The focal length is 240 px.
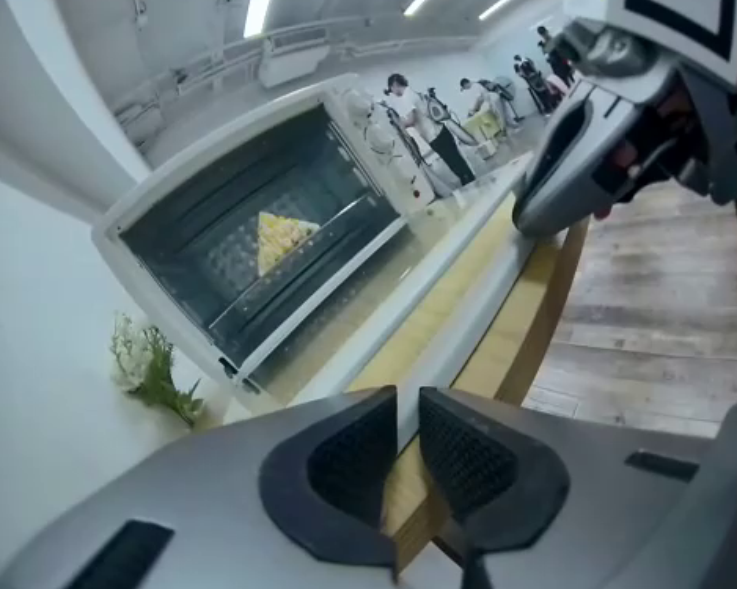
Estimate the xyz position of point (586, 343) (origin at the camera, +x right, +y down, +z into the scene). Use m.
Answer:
(0.758, 0.191, 0.625)

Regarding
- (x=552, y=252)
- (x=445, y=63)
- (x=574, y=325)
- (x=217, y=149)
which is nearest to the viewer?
(x=552, y=252)

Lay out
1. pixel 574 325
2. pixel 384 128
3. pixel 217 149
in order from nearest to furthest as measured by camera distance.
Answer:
pixel 217 149, pixel 384 128, pixel 574 325

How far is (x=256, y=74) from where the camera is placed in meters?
2.442

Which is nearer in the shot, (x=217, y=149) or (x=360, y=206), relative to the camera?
(x=217, y=149)

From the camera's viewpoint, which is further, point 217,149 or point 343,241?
point 343,241

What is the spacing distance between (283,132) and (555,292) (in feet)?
1.196

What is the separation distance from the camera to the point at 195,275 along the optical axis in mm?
274

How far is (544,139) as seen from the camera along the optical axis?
11.9cm

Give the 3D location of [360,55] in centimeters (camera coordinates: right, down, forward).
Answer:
(-29.2, -408.7, 297.2)

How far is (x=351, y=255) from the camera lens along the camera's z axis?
0.344m

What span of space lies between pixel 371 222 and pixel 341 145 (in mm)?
129

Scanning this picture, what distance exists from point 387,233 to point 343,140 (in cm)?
15.7

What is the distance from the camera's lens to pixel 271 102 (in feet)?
0.803

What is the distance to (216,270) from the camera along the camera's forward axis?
284 millimetres

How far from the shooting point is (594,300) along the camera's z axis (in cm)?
69.2

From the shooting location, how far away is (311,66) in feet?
8.590

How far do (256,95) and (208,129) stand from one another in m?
0.841

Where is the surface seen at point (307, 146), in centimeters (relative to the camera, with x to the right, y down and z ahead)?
(-9.6, -21.5, 31.1)

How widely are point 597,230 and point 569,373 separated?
85.9 cm

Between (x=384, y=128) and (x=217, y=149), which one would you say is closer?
(x=217, y=149)

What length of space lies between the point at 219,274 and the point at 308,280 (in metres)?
0.118

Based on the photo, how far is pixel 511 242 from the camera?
0.139m
